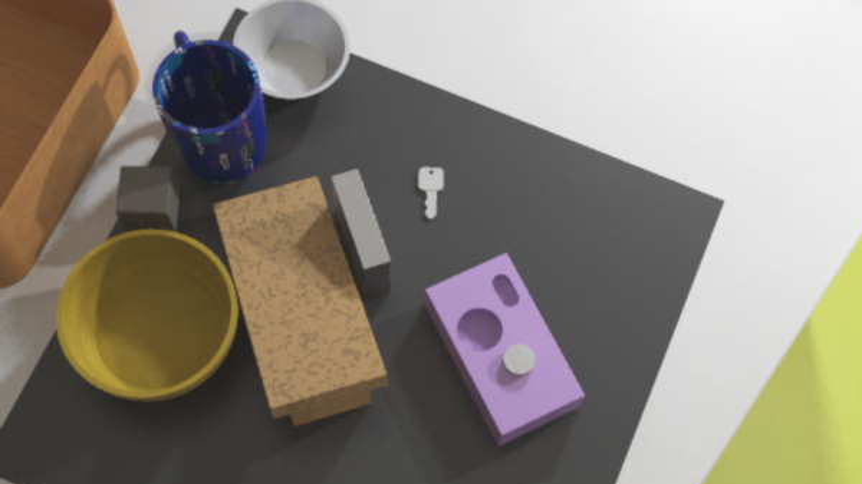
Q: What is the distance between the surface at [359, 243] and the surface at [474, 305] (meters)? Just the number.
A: 0.10
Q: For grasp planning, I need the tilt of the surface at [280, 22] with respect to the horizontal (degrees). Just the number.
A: 62
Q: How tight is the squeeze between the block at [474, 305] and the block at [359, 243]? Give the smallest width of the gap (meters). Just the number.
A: 0.03
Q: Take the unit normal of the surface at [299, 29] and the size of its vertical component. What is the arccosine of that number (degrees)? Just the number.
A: 61
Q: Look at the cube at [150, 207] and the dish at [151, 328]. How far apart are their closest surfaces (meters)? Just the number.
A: 0.02
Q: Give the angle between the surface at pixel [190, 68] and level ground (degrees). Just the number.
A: 89
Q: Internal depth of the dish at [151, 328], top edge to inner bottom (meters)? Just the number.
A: 0.04
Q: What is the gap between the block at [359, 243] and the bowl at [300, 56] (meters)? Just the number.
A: 0.08
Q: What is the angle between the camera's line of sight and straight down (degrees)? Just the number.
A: 23
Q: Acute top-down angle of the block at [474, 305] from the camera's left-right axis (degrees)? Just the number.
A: 64
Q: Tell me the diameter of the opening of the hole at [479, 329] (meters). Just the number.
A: 0.03
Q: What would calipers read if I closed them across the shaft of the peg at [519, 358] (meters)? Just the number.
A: 0.02
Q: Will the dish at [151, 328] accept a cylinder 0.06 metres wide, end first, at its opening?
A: yes
